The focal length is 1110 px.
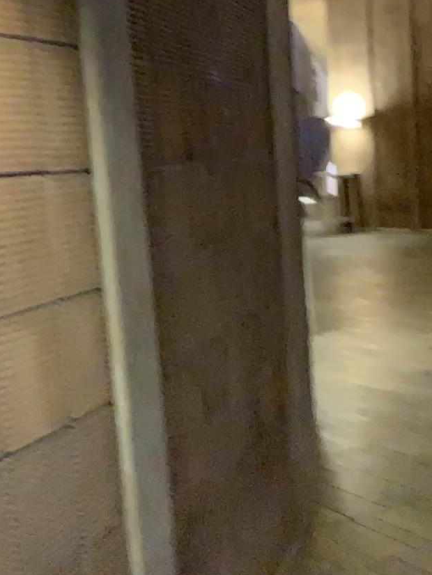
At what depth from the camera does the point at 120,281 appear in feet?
8.30

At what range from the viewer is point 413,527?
443 centimetres

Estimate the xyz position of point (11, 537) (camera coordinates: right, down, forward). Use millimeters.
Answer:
(-381, 467, 2049)

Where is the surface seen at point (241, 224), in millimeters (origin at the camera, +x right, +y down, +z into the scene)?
(86, -214, 3792)

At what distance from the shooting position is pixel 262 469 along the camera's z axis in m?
4.16

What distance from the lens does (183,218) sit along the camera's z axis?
124 inches

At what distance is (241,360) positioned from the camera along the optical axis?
378 cm

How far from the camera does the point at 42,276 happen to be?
7.23 feet

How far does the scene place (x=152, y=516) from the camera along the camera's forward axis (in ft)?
8.63

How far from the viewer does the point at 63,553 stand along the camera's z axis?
225 centimetres

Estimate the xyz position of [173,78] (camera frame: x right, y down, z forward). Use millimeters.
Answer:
(-118, -580, 3107)

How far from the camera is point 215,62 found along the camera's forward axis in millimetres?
3511
